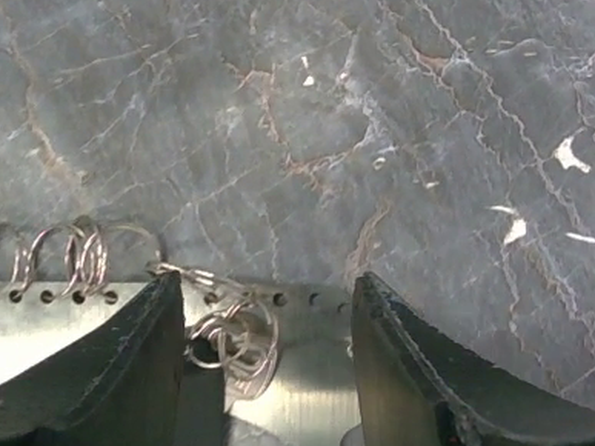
Looking at the point at (460, 389) and the point at (289, 188), the camera sits closer to the point at (460, 389).
The point at (212, 391) has a depth from the camera of 191 millimetres.
Comparing the point at (145, 66) with the point at (73, 386), the object at greater depth is the point at (145, 66).
From the lens, the point at (236, 36) is about 196 millimetres away.
Seen from the camera, the point at (485, 188) lies at a depth of 188 millimetres.
